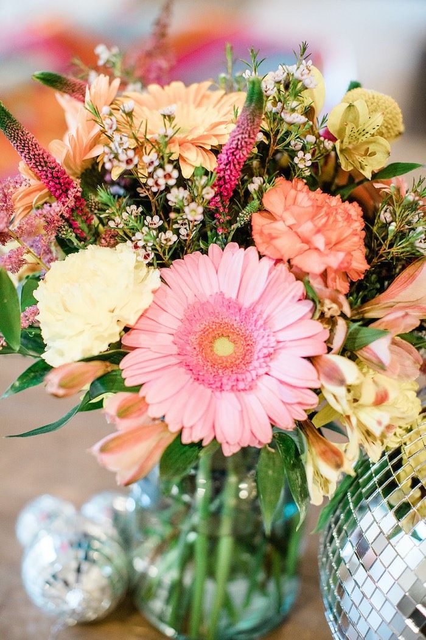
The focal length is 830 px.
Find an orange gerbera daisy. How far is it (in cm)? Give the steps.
Pixel: (71, 145)
Edge pixels: (16, 222), (115, 78)
Size in the image = √((115 - 16)² + (222 - 78)²) = 175 px
Physical size ≈ 8.5 cm
Depth = focal length · physical size / size in the image = 830 · 8.5 / 175 = 40.3 cm
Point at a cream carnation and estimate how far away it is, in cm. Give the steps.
Pixel: (92, 301)
Edge pixels: (43, 355), (137, 259)
Size in the image = √((137 - 43)² + (355 - 259)²) = 134 px
Physical size ≈ 6.0 cm
Depth = focal length · physical size / size in the image = 830 · 6.0 / 134 = 37.2 cm
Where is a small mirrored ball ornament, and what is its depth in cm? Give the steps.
Pixel: (75, 571)
Edge pixels: (23, 579), (126, 563)
Size in the image = √((126 - 23)² + (579 - 563)²) = 104 px
Physical size ≈ 6.5 cm
Depth = focal length · physical size / size in the image = 830 · 6.5 / 104 = 51.9 cm
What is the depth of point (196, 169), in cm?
39.8
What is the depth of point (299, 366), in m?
0.368
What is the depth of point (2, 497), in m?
0.626
